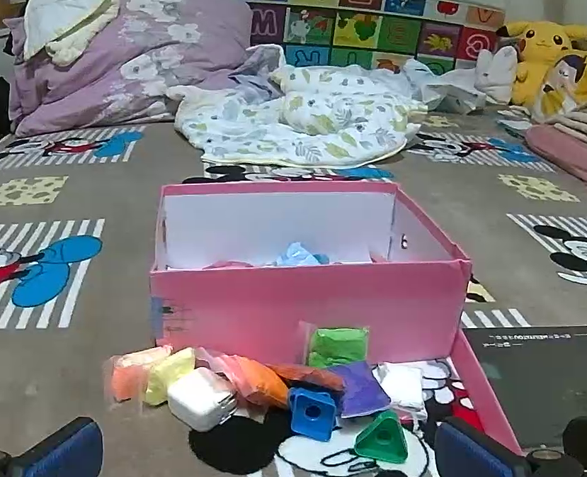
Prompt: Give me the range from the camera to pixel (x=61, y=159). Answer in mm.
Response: 1039 mm.

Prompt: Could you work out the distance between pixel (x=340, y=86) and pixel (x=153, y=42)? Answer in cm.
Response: 52.0 cm.

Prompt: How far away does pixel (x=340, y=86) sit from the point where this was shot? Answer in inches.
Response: 47.8 in.

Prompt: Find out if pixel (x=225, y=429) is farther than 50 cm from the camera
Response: No.

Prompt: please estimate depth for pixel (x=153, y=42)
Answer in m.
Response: 1.321 m.

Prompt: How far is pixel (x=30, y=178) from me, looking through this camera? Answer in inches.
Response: 36.8 in.

